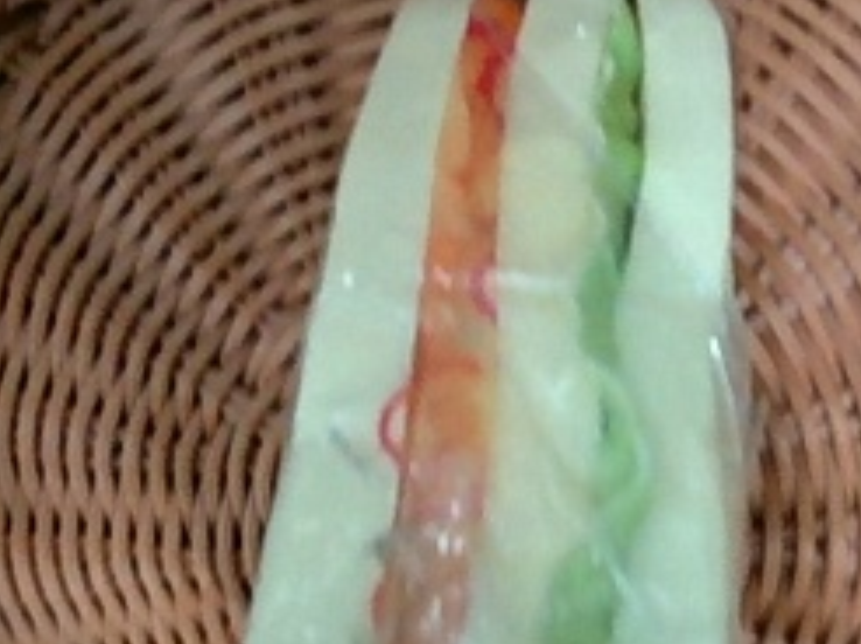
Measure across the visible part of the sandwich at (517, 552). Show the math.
Actual size ≈ 4.9 cm
Endpoints: (272, 514), (739, 588)
Size in the image = sqrt((739 - 272)^2 + (588 - 514)^2) = 473 px
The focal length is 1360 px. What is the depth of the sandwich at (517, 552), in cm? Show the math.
Distance = focal length * actual size / size in the image = 1360 * 4.9 / 473 = 14.1 cm
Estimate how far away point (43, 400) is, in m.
0.233
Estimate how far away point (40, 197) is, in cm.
22.8
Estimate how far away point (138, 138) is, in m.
0.224
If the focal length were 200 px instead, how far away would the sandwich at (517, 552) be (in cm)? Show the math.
Distance = focal length * actual size / size in the image = 200 * 4.9 / 473 = 2.1 cm
